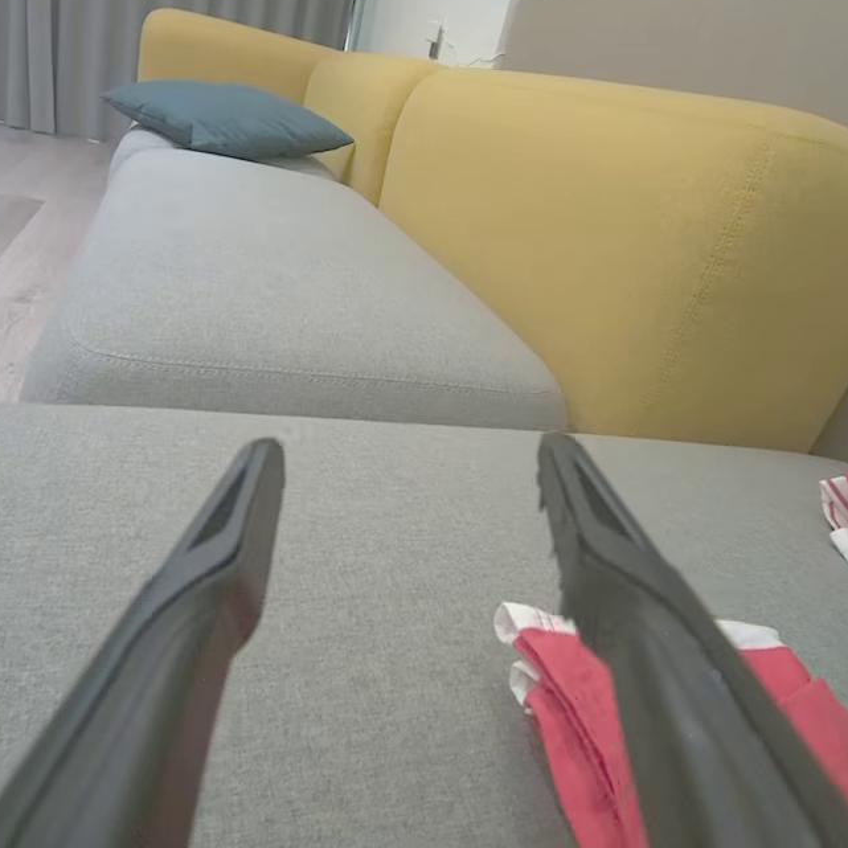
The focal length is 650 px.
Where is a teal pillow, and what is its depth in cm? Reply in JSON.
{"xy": [221, 118], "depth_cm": 156.0}
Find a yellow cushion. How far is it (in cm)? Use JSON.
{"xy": [674, 228], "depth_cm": 68.1}
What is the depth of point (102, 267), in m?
0.71
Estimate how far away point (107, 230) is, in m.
0.84
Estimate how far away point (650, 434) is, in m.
0.73
